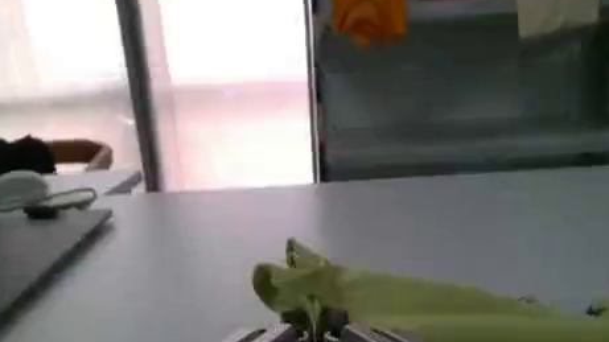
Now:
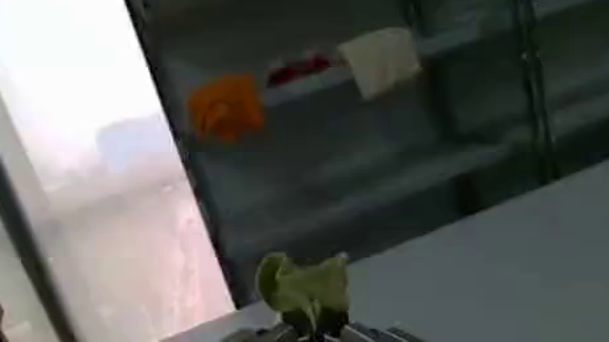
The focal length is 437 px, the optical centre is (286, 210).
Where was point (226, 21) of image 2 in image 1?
out of view
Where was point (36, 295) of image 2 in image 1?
[140, 157]
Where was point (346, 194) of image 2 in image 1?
[463, 139]
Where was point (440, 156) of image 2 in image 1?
[580, 129]
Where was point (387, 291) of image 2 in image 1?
[503, 196]
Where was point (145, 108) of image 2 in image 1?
[285, 6]
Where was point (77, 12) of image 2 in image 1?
out of view
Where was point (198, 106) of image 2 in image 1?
[344, 0]
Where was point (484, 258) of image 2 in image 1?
out of view
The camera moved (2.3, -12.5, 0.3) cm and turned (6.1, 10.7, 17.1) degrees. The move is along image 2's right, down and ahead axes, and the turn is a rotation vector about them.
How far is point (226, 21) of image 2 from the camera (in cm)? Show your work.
Same point in image 1: out of view, so can't triangulate
Depth by eye ≈ 145.4 cm
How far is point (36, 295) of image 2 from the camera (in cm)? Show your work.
Same point in image 1: (140, 157)
Lens distortion: small
With the camera's turn undone = (140, 157) rotated by (-6.1, -10.7, -17.1) degrees = (40, 263)
Disparity in y = 263 - 295 = -32 px
Pixels from centre = 263 - 210 = 53 px
Depth = (focal length × move down - pixels from centre × move ahead) / disparity = (437 × (-12.5) - 53 × 0.3) / (-32) = (-5462.5 - 15.9) / (-32) = -5478.4 / (-32) = 171.2 cm
